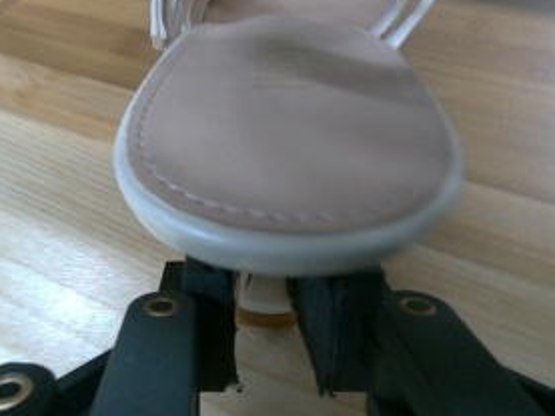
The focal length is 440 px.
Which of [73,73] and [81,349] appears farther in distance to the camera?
[73,73]

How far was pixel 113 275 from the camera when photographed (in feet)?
0.394

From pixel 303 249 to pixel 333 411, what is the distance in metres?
0.050

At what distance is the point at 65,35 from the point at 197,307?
164 mm

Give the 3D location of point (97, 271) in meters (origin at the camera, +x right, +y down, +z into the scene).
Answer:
(-0.052, 0.018, 0.121)

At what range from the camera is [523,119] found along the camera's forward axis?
15.7 centimetres

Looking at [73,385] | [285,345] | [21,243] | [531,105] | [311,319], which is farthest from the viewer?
[531,105]

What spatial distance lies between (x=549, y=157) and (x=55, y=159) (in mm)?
163

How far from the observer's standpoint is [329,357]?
0.251 ft

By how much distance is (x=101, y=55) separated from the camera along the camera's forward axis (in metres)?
0.174

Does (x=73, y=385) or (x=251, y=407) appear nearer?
(x=73, y=385)

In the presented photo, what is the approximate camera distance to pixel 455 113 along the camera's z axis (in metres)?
0.158

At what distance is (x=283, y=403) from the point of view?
10.3cm

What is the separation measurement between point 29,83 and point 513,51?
0.188 meters

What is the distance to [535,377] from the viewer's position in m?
0.107

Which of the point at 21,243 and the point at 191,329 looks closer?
the point at 191,329

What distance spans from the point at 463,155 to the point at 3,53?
0.185m

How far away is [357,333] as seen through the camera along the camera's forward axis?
0.249 feet

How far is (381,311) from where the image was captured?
0.245ft

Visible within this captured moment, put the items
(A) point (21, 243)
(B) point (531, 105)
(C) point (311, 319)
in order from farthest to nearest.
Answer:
1. (B) point (531, 105)
2. (A) point (21, 243)
3. (C) point (311, 319)

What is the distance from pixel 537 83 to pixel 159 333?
0.166 m

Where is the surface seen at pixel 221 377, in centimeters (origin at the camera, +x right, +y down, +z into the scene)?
(-1.0, 3.0, 7.6)

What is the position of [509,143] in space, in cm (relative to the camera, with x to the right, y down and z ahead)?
(7.5, -2.1, 15.0)
